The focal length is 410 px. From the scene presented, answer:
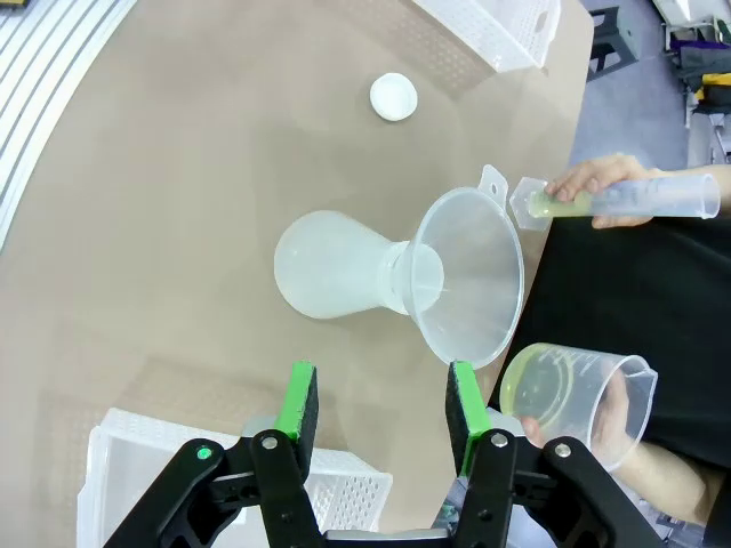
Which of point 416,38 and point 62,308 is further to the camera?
point 416,38

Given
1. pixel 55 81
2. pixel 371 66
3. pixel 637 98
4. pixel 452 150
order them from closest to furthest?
1. pixel 55 81
2. pixel 371 66
3. pixel 452 150
4. pixel 637 98

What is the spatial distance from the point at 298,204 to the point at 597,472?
0.35 metres

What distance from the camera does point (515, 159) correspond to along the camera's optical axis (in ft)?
1.72

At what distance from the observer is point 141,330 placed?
1.091 ft

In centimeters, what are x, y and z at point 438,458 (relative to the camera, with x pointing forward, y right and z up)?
(50.8, 9.2, -23.6)

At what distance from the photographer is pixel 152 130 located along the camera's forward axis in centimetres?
32.1

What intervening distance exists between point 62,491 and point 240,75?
1.482 ft

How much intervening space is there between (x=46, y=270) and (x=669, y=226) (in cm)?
70.0

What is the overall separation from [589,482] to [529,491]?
18 millimetres

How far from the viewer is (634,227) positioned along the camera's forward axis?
478 millimetres

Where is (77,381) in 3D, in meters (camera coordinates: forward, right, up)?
(0.304, -0.266, -0.093)

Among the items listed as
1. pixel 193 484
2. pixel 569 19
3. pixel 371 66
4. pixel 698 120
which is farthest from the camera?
pixel 698 120

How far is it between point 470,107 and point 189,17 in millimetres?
346

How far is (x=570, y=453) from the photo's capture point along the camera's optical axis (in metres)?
0.10

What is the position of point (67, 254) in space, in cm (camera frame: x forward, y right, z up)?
(29.5, -26.3, 2.3)

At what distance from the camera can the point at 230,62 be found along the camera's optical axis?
34.6 centimetres

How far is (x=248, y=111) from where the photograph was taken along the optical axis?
0.36 metres

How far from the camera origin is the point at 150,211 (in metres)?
0.33

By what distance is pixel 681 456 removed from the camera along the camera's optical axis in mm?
361

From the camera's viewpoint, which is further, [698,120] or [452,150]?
[698,120]

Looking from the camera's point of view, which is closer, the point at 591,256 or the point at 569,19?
the point at 591,256

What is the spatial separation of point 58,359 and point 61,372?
0.51 inches
